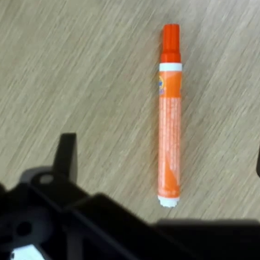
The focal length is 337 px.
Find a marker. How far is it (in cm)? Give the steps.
Position in the image: (169, 124)
Endpoints: (168, 207), (170, 24)
Size in the image = √((170 − 168)² + (207 − 24)²) = 183 px
Real size ≈ 13.1 cm
Depth = focal length × real size / size in the image = 337 × 13.1 / 183 = 24.1 cm
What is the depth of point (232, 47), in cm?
24.7
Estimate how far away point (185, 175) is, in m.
0.254
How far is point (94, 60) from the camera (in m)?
0.255
